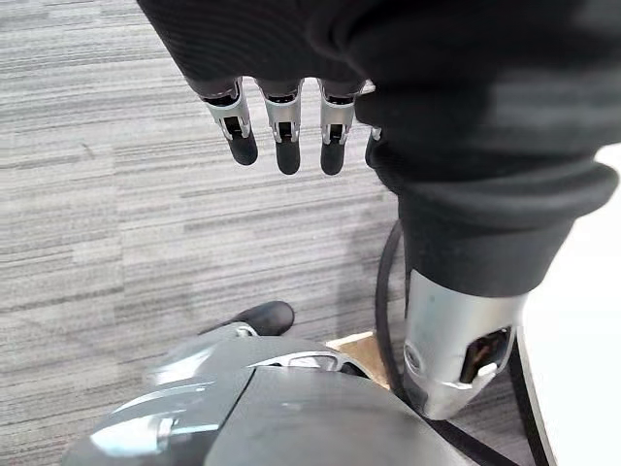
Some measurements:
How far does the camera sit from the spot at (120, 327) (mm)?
Around 530 millimeters.

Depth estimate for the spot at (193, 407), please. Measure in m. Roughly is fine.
Around 0.15 meters.

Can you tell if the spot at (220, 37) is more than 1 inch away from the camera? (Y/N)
Y.

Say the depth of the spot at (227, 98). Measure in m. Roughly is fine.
Around 0.13 meters.

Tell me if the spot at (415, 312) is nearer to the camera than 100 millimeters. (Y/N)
Y.

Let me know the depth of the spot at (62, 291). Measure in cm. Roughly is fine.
Around 53 centimeters.

